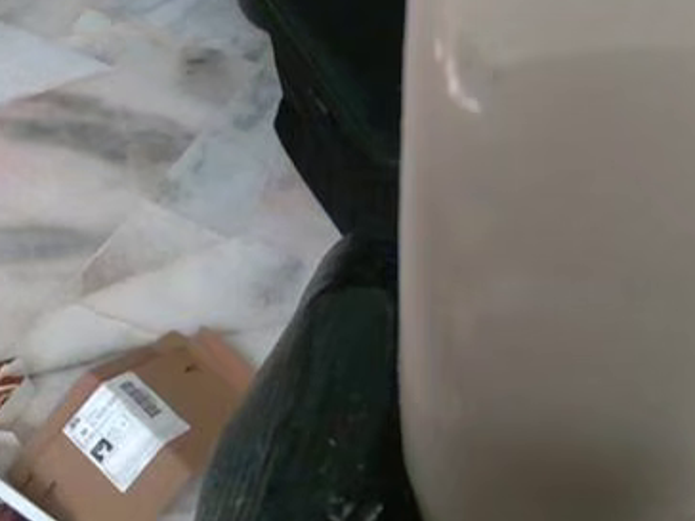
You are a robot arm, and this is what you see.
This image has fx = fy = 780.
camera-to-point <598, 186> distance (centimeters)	6.3
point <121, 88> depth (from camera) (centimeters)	107.9
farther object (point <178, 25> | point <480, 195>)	point <178, 25>
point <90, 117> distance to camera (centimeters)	105.0
